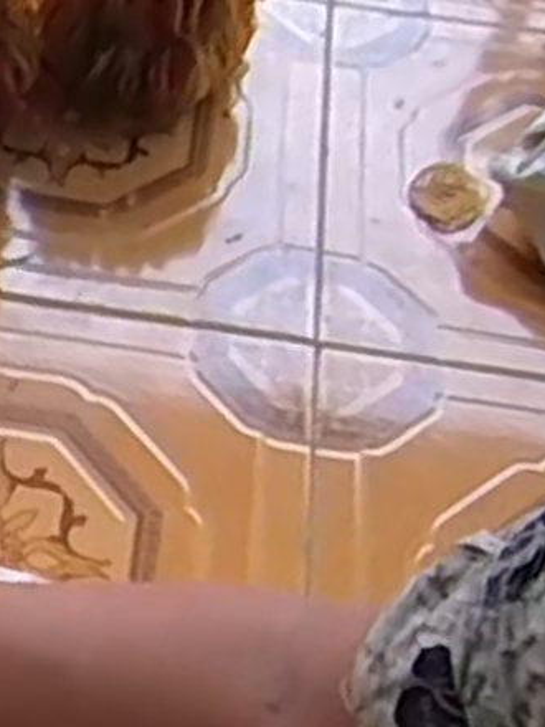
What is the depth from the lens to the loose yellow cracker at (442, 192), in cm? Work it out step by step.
Edge pixels: (406, 196), (488, 196)
Actual size parallel to the image plane ≈ 6.2 cm
Size in pixels = 488 - 406 = 82 px
Focal length ≈ 1300 px
Depth = focal length × actual size / size in pixels = 1300 × 6.2 / 82 = 98.3 cm
